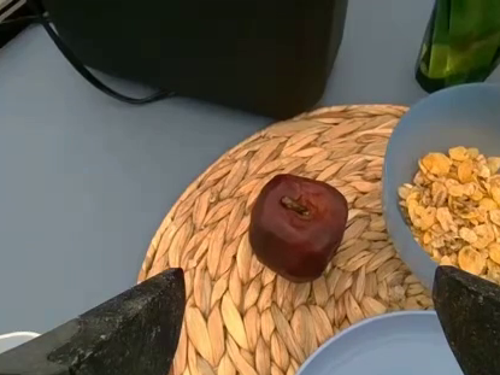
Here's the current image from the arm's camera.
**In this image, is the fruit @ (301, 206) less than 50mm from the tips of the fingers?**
no

